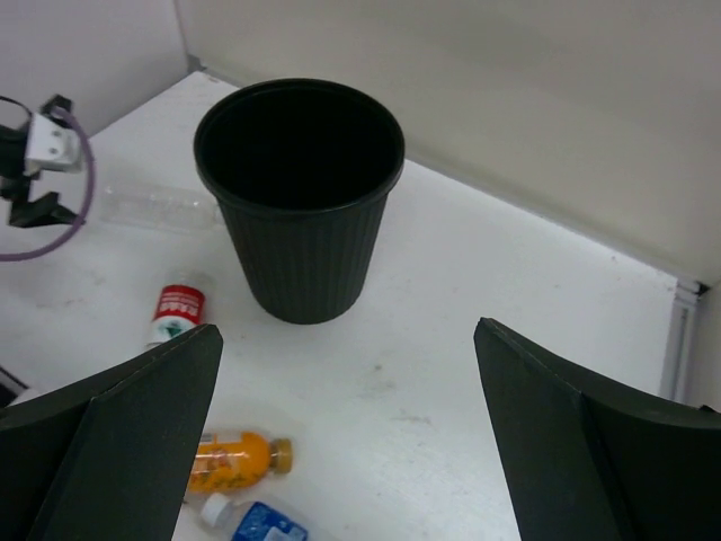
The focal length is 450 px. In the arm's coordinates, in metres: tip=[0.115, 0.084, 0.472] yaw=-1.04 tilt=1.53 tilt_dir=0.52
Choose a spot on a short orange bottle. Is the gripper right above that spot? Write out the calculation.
Short orange bottle: pixel (231, 461)
Going straight down, the gripper lands at: (326, 533)
Gap right in the image ≈ -0.108 m
Gap up in the image ≈ 0.061 m
Image right, in the arm's axes = (cos(yaw), sin(yaw)) = (cos(-1.04), sin(-1.04)) = (0.506, -0.862)
Image up, in the arm's axes = (-sin(yaw), cos(yaw)) = (0.862, 0.506)
Move = gap right × image right + gap up × image up = -0.108 × (0.506, -0.862) + 0.061 × (0.862, 0.506) = (-0.002, 0.124) m
Goal = tip + move = (0.115, 0.084) + (-0.002, 0.124) = (0.113, 0.208) m
Length of the move = √((-0.002)² + 0.124²) = 0.124 m
Lined up (within 0.02 m)? 0.124 ≥ 0.02, so no
